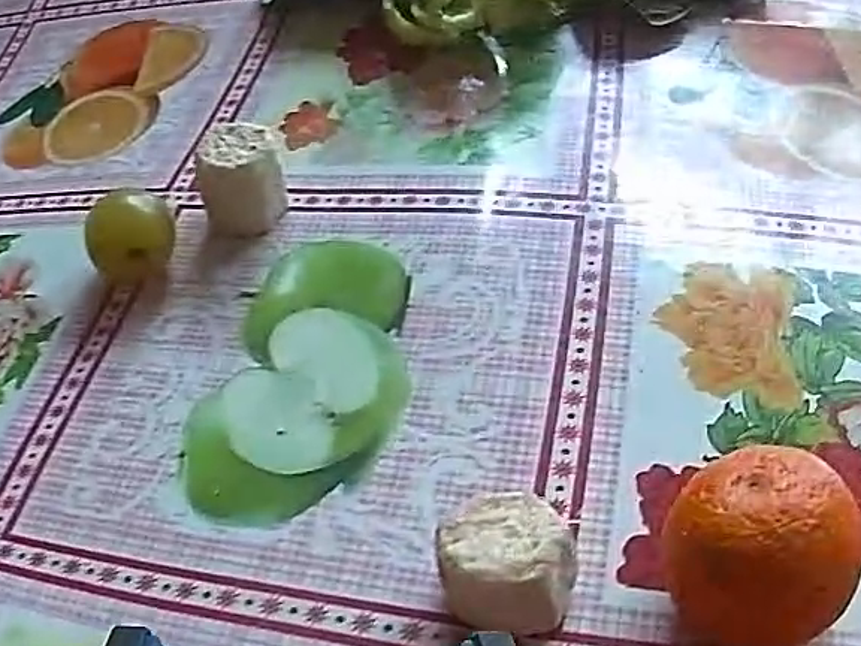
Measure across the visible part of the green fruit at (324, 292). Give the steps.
True size ≈ 4.2 cm
Edges: (247, 310), (409, 273)
Size in the image = √((409 − 247)² + (310 − 273)²) = 166 px
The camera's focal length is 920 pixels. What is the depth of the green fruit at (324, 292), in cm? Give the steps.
Depth = focal length × true size ÷ size in the image = 920 × 4.2 ÷ 166 = 23.3 cm
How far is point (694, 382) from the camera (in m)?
0.188
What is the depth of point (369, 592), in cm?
17.5
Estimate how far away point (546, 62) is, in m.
0.270
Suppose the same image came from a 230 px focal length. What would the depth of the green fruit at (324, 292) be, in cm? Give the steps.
Depth = focal length × true size ÷ size in the image = 230 × 4.2 ÷ 166 = 5.8 cm
